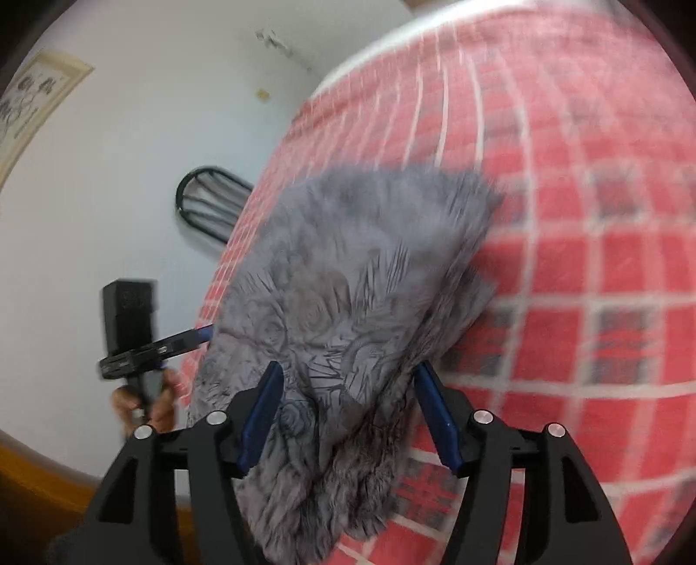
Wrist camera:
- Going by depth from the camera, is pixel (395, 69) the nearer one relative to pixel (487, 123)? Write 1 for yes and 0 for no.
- 0
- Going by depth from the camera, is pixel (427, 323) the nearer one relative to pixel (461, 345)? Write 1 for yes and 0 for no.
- 1
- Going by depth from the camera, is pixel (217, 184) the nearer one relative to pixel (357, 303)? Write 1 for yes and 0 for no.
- 0
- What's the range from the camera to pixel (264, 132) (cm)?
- 130.7 cm
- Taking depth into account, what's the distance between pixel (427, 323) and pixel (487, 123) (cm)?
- 23.3 cm
